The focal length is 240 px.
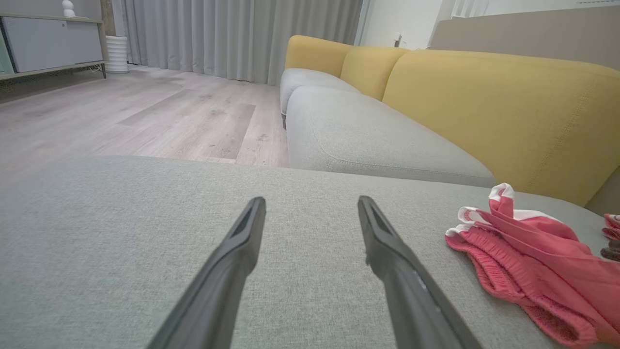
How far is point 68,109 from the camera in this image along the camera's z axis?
1390 mm

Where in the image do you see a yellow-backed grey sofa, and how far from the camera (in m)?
(367,140), 0.654 m

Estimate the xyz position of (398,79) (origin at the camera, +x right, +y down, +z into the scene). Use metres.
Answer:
(0.531, -0.636, 1.406)

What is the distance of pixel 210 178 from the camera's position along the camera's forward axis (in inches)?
12.86

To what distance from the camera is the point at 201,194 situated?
0.284m

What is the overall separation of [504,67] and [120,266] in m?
1.084

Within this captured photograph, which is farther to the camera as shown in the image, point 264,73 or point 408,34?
point 264,73

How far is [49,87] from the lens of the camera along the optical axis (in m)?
1.727

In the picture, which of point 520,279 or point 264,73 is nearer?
point 520,279

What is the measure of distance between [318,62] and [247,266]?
111.14 inches

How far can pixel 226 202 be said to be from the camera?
27.5cm

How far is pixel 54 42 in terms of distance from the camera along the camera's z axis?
1.566 metres

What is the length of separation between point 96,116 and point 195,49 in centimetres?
220.8

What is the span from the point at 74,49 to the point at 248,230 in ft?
8.969

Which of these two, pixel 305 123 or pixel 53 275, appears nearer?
pixel 53 275

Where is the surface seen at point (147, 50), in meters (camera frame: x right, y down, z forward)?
(-2.138, -1.770, 3.008)

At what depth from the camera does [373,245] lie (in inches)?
3.29

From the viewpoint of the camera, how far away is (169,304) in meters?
0.164
